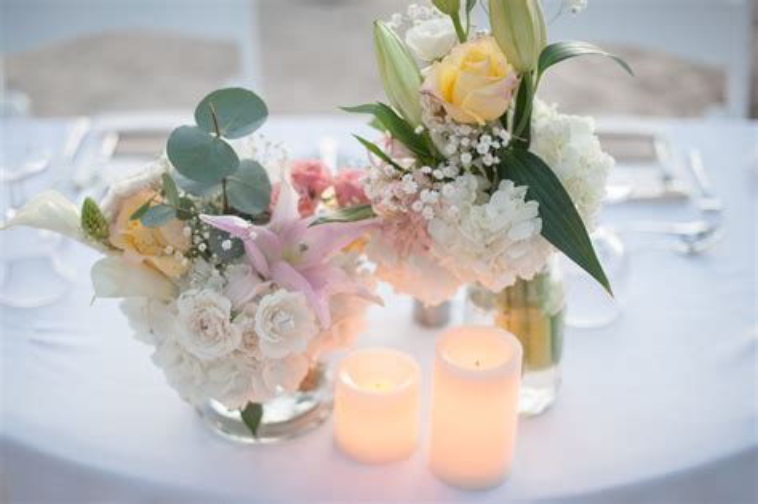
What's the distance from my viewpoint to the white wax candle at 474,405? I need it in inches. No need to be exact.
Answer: 44 in.
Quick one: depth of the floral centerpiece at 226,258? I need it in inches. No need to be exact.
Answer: 43 in.
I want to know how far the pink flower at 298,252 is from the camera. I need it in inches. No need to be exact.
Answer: 44 in.
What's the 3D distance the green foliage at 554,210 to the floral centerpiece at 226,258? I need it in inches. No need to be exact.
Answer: 10 in.
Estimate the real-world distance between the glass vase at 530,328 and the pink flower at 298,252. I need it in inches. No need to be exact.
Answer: 9 in.
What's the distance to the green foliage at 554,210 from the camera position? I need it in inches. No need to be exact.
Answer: 42 in.
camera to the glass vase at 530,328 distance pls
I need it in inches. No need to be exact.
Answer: 48 in.
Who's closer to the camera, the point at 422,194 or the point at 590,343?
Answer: The point at 422,194.
